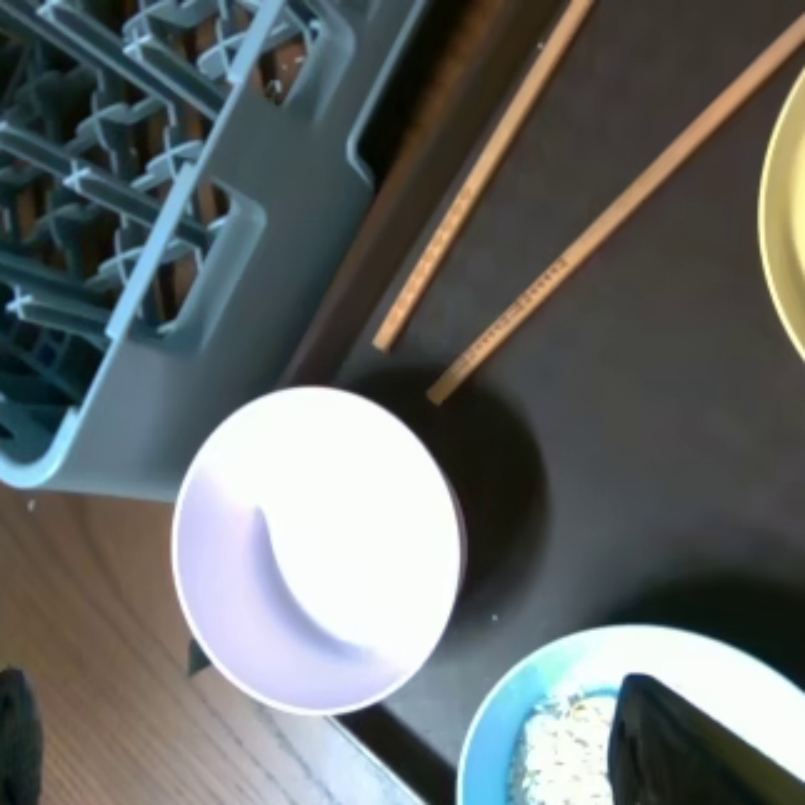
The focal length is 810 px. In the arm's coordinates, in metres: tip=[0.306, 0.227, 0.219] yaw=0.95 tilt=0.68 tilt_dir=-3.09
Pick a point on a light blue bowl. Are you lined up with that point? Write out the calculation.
Light blue bowl: pixel (581, 663)
Where the gripper would land if lowered straight down: (601, 592)
Gap right in the picture ≈ -0.004 m
Gap up in the picture ≈ -0.022 m
Picture right, in the arm's axes = (cos(yaw), sin(yaw)) = (cos(0.95), sin(0.95)) = (0.582, 0.813)
Picture up, in the arm's axes = (-sin(yaw), cos(yaw)) = (-0.813, 0.582)
Move = gap right · picture right + gap up · picture up = -0.004 · (0.582, 0.813) + (-0.022) · (-0.813, 0.582) = (0.016, -0.016) m
New position = tip + move = (0.306, 0.227) + (0.016, -0.016) = (0.322, 0.211) m
Length of the move = √(0.016² + (-0.016)²) = 0.023 m
Lined up (within 0.02 m)? 0.023 ≥ 0.02, so no
